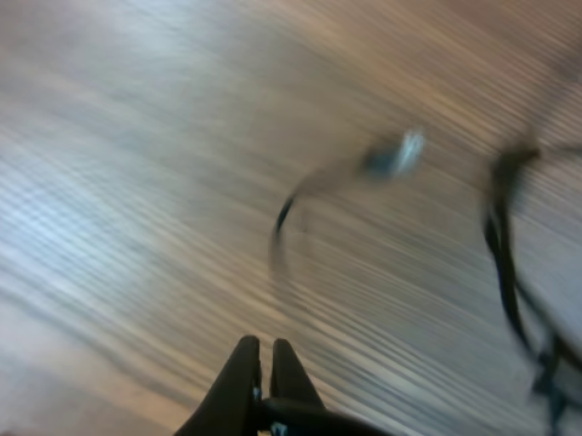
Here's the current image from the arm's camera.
**Question:** From where this photo was taken, how far away is the spot at <101, 299>? Tell me briefly.
**Answer:** About 24.8 cm from the camera.

**Question:** From where this photo was taken, how far away is the spot at <100, 18>? Tell me briefly.
**Answer:** About 19.9 cm from the camera.

**Question:** From where this photo was taken, how far away is the spot at <363, 208>? Tell me briefly.
**Answer:** About 22.8 cm from the camera.

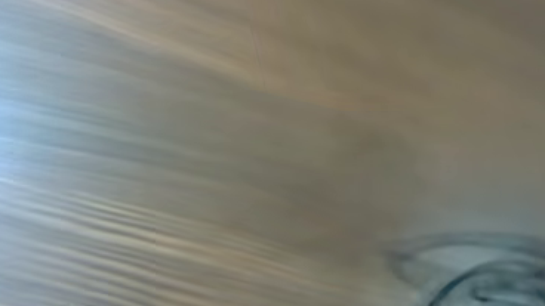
**Question:** From where this photo was taken, how far away is the spot at <393, 157>? Tell me briefly.
**Answer:** About 42.8 cm from the camera.

**Question:** From where this photo was taken, how far away is the spot at <362, 46>? Tell me briefly.
**Answer:** About 43.9 cm from the camera.

**Question:** From where this photo was taken, how far away is the spot at <452, 223>? Tell me briefly.
**Answer:** About 43.0 cm from the camera.

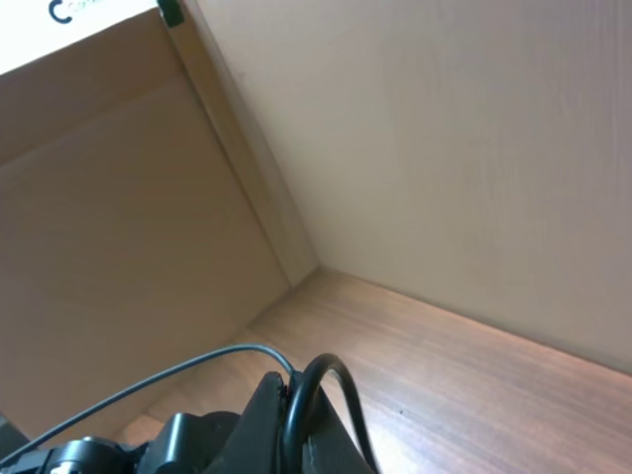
**Question:** From where this photo was taken, how far away is the spot at <58, 63>? Tell me briefly.
**Answer:** About 78.4 cm from the camera.

**Question:** From where this photo was taken, how far away is the spot at <291, 271>? Tell me briefly.
**Answer:** About 117.7 cm from the camera.

**Question:** From where this photo was taken, how far away is the spot at <281, 348>? Tell me briefly.
**Answer:** About 99.5 cm from the camera.

